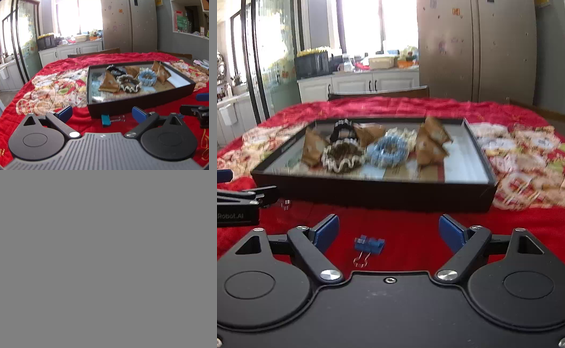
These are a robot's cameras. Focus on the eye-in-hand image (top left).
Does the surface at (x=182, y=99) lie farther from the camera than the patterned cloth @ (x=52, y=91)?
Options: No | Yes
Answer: No
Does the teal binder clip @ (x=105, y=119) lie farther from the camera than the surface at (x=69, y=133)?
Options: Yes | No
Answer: Yes
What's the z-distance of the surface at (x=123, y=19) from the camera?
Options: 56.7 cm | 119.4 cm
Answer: 119.4 cm
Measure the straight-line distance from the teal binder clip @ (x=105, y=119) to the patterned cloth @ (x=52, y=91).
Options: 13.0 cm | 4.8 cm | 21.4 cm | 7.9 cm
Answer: 21.4 cm
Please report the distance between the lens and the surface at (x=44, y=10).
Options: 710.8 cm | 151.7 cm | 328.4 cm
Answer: 151.7 cm
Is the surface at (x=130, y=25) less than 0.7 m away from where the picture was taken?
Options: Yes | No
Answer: No
